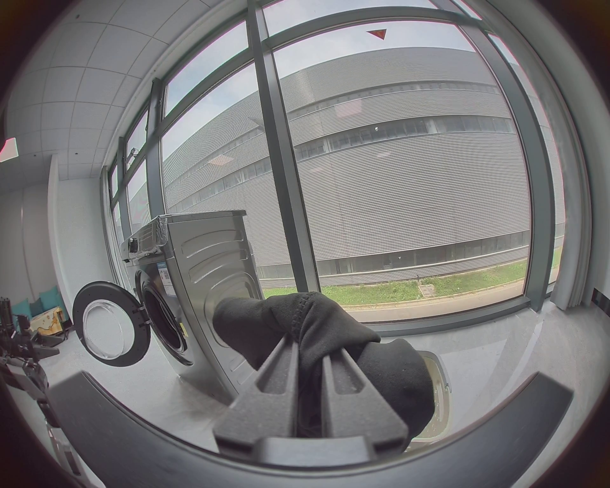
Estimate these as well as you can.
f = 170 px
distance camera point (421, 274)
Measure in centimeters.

77.0 cm

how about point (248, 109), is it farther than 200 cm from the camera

Nope

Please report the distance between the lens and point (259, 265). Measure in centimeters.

106.9 cm

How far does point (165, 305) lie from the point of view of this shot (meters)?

0.463 m

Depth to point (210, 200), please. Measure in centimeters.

113.2 cm

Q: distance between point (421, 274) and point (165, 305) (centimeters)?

117.4 cm

